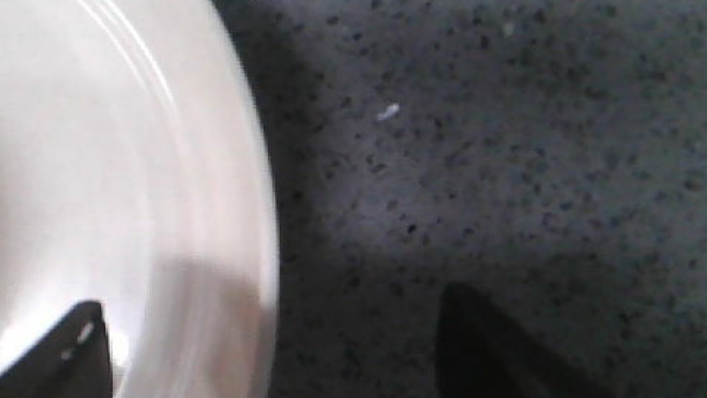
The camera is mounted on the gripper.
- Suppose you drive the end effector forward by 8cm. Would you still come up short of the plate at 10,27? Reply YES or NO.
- NO
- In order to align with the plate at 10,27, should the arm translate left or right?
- left
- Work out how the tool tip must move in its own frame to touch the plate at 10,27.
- left by 6.1cm / up by 4.0cm / forward by 6.2cm
